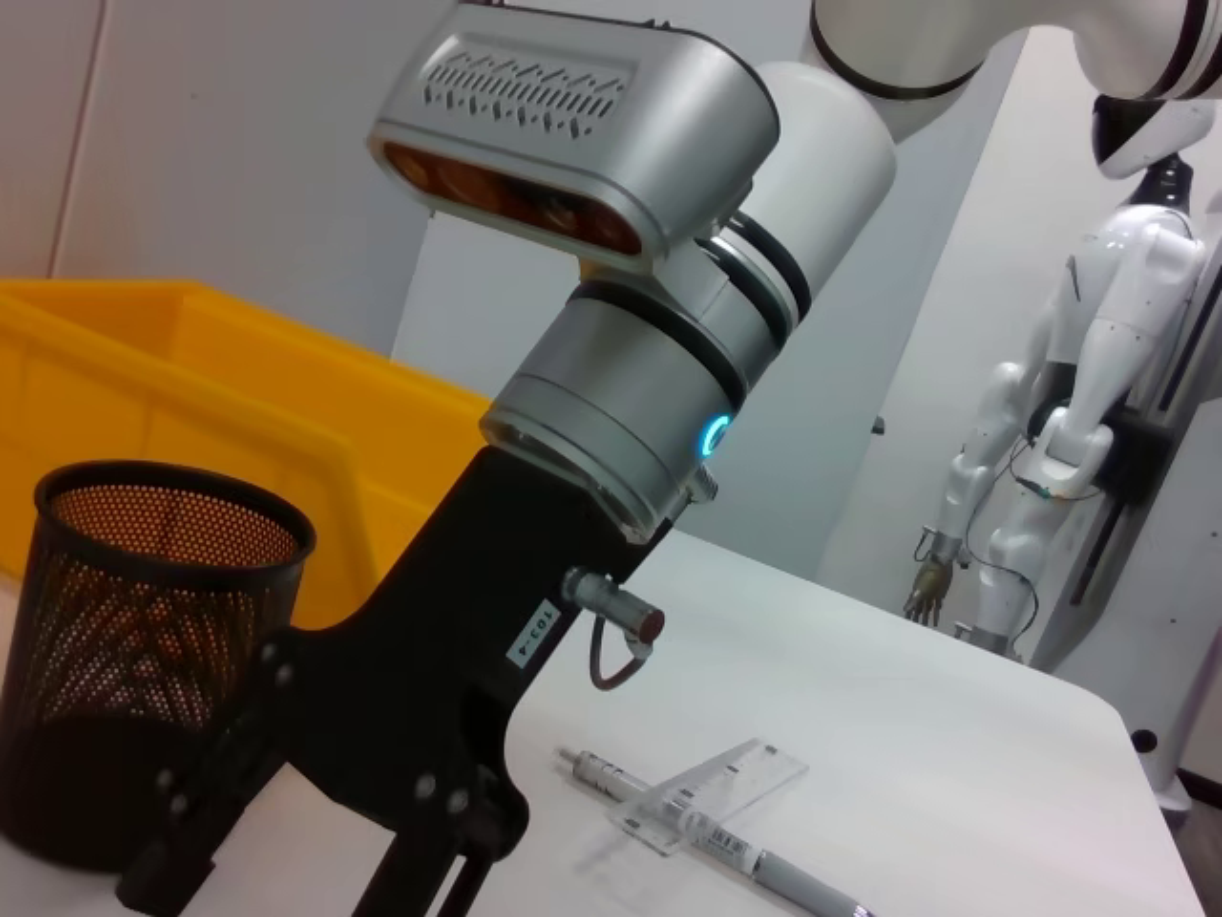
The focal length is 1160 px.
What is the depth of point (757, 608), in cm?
76.2
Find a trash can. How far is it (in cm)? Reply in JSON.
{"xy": [163, 568], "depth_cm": 32.7}
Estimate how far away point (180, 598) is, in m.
0.332
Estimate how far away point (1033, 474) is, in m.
1.841
